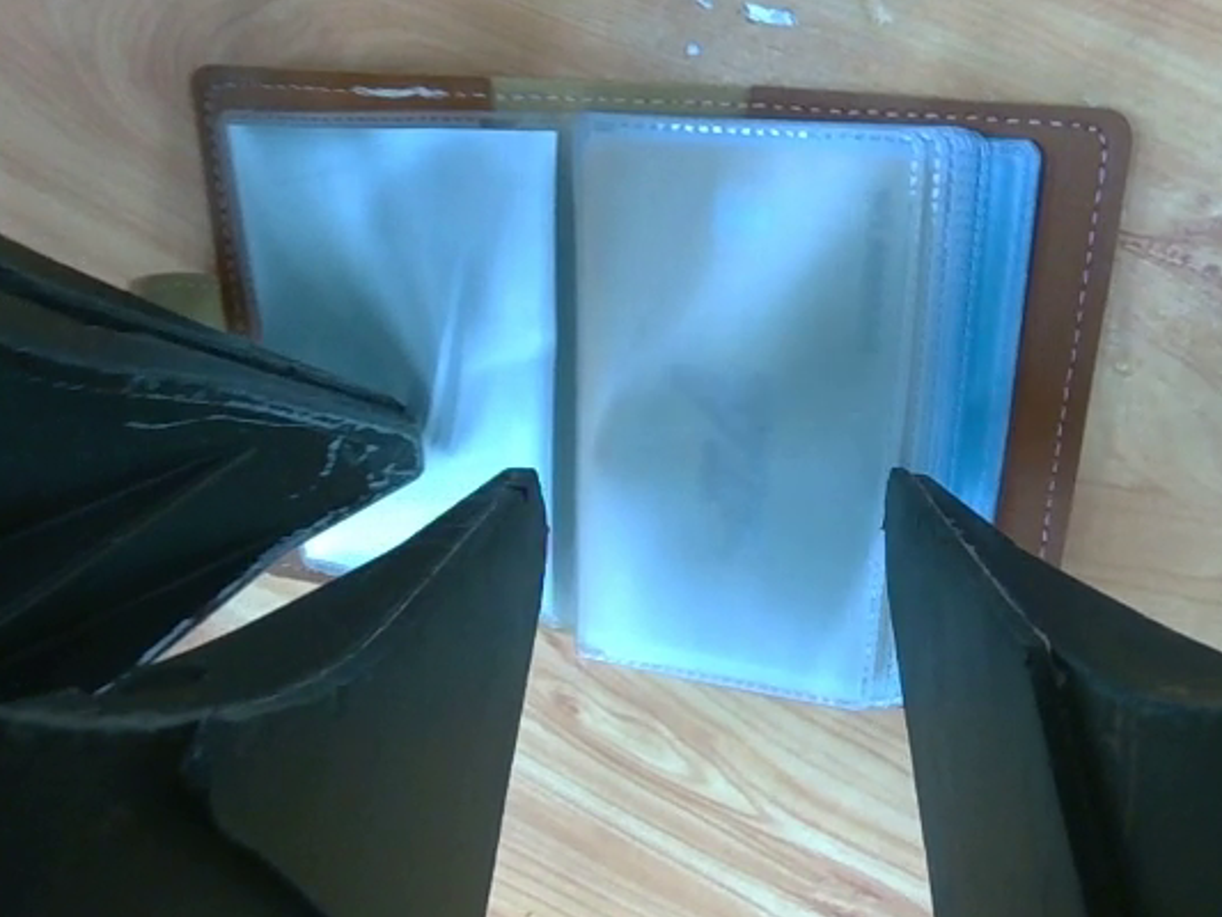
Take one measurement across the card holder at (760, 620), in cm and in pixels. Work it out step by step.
Real span ≈ 9.9 cm
Edge pixels: (638, 664), (662, 93)
Span in pixels = √((662 - 638)² + (664 - 93)²) = 572 px
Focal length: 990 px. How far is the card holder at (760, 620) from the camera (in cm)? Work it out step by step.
Distance from the camera = focal length · real span / span in pixels = 990 · 9.9 / 572 = 17.1 cm
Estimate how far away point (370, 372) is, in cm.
18.3
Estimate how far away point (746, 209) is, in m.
0.150
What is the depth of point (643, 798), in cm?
20.0
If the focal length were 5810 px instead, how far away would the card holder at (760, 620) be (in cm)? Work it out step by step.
Distance from the camera = focal length · real span / span in pixels = 5810 · 9.9 / 572 = 100.6 cm
